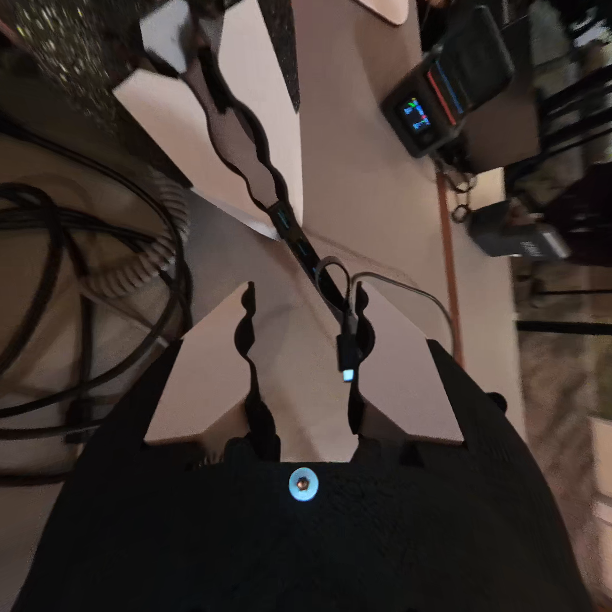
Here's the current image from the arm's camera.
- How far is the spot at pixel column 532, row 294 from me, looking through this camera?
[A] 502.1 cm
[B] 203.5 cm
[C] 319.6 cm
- [B] 203.5 cm
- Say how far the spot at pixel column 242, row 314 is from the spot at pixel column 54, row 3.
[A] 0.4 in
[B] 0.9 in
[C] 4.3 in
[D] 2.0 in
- [C] 4.3 in
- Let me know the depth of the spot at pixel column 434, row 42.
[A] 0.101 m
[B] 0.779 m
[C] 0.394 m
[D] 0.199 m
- [C] 0.394 m
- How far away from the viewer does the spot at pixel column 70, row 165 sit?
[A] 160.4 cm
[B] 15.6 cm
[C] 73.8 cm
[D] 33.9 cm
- [B] 15.6 cm
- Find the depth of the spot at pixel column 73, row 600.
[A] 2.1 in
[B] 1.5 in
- [B] 1.5 in
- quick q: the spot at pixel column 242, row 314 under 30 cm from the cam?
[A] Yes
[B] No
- [A] Yes
